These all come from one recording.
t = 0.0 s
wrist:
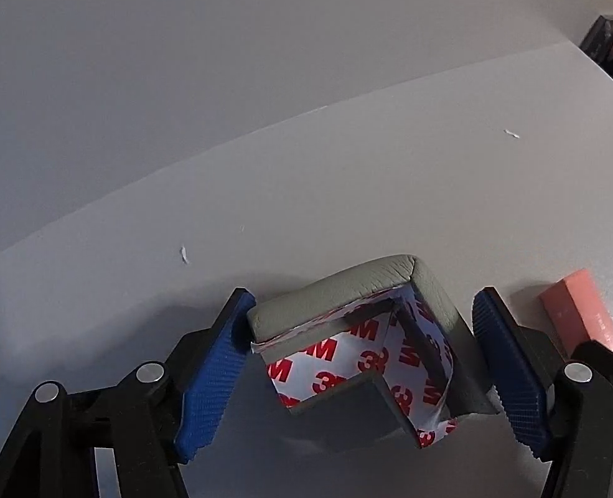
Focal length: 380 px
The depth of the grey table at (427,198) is 17.1 cm.
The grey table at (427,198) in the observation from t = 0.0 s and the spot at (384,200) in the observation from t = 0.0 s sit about 2.2 cm from each other.
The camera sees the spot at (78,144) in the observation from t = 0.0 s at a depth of 12.6 cm.
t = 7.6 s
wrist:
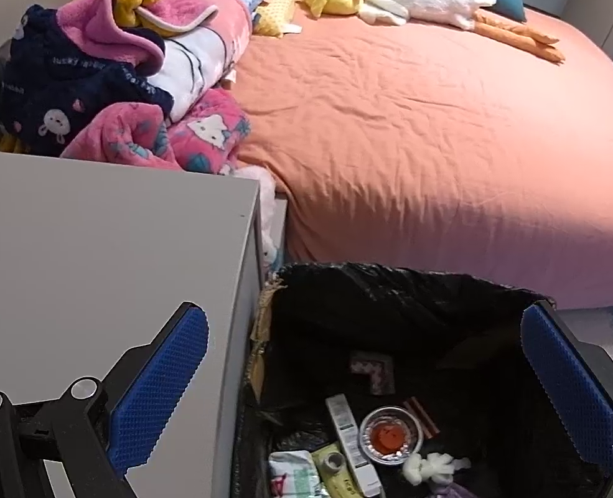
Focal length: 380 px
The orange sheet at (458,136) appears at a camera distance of 83.0 cm.
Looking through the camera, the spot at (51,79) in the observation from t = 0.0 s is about 9.7 cm away.
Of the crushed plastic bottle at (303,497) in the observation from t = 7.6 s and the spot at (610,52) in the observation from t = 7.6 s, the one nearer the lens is the crushed plastic bottle at (303,497) in the observation from t = 7.6 s.
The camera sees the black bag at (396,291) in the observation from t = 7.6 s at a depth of 40.1 cm.
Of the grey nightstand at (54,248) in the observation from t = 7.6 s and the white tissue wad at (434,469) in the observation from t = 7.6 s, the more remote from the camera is the white tissue wad.
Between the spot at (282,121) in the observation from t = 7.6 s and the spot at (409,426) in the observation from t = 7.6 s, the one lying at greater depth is the spot at (282,121) in the observation from t = 7.6 s.
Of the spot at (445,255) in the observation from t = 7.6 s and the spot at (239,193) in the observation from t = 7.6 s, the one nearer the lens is the spot at (239,193) in the observation from t = 7.6 s.
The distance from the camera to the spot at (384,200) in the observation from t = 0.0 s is 16.9 cm.
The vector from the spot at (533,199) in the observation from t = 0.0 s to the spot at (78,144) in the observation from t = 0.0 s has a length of 21.8 cm.
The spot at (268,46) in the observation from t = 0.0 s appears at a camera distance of 13.9 cm.
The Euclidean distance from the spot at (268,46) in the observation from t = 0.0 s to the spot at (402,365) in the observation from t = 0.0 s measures 12.8 cm.
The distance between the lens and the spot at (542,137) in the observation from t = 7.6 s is 85.4 cm.
